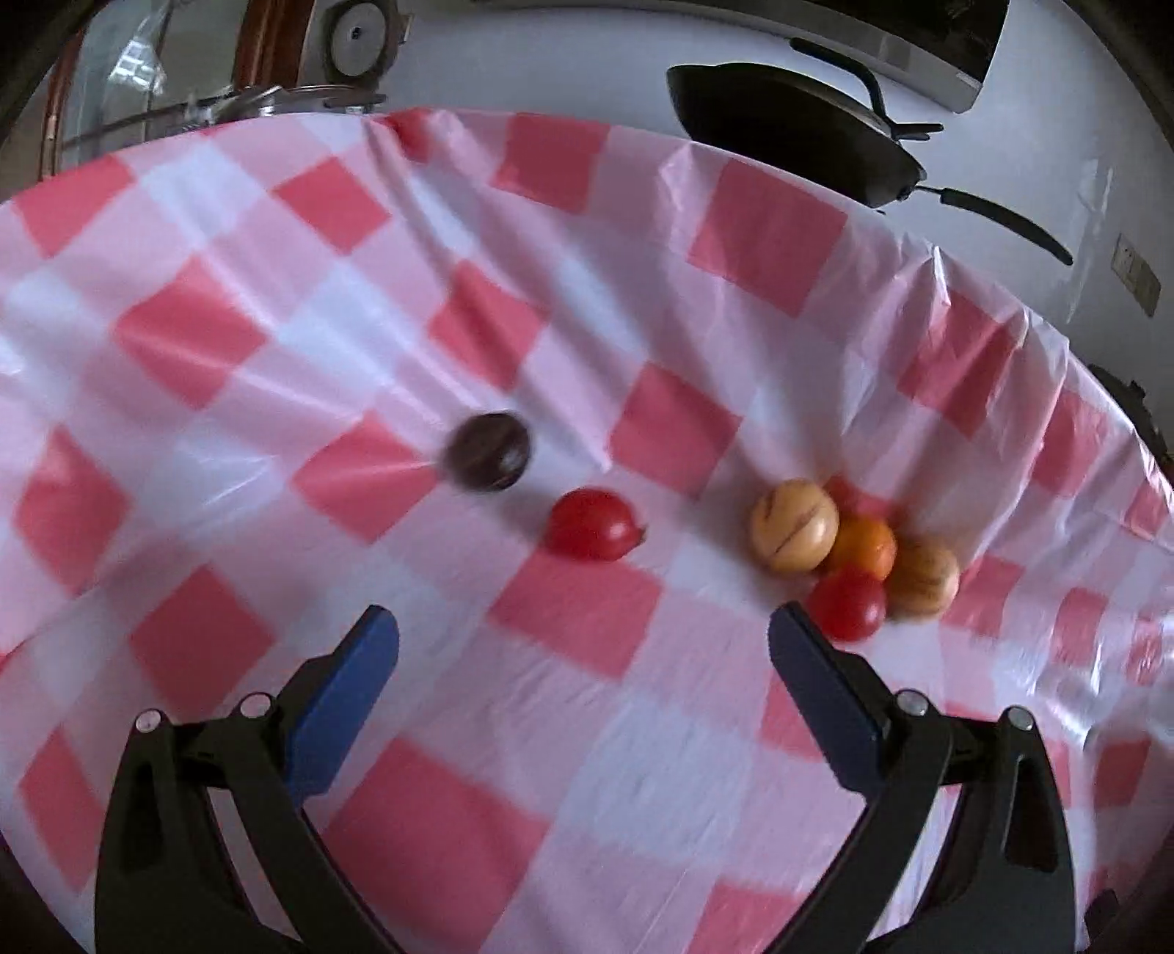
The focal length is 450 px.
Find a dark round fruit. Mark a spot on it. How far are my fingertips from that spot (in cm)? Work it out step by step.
Where the fingertips would meet: at (585, 600), depth ≈ 13.1 cm
Dark round fruit: at (489, 459), depth ≈ 19.9 cm
Ahead = object depth - fingertip depth = 19.9 - 13.1 = 6.8 cm
Right of the fingertips ≈ -4.3 cm
Down from the fingertips ≈ -4.5 cm
Total distance = √(ahead² + right² + down²) = √(6.8² + (-4.3)² + (-4.5)²) = 9.2 cm
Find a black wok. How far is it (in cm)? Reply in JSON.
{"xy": [793, 122], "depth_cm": 28.4}
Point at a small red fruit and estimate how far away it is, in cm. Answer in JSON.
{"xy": [847, 605], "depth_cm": 16.9}
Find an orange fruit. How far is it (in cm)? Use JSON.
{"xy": [863, 547], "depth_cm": 19.1}
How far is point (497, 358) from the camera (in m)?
0.224
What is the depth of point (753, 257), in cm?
17.2
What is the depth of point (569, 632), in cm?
16.6
